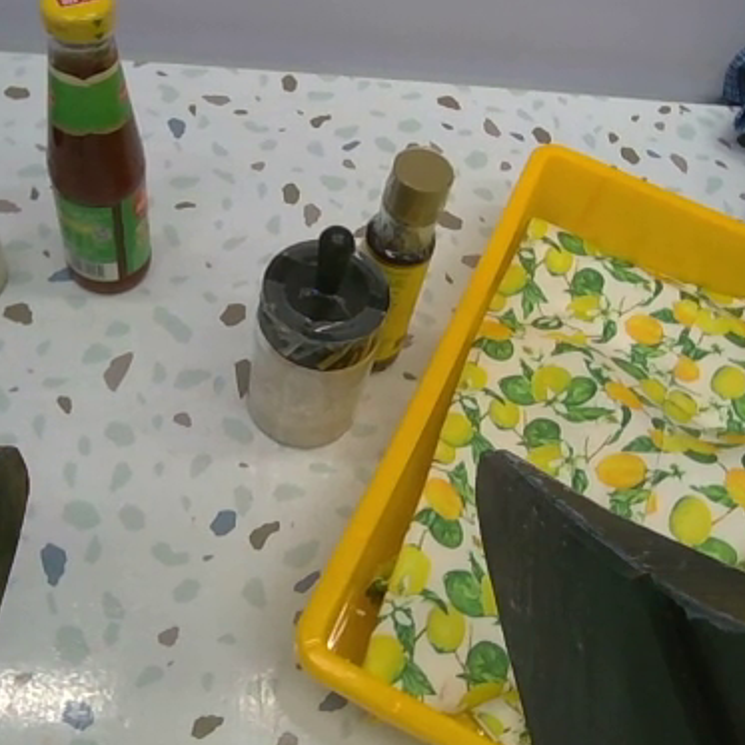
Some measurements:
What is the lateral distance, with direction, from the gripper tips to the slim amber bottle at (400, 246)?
6 centimetres to the right

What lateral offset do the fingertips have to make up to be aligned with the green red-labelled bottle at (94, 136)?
9 centimetres to the left

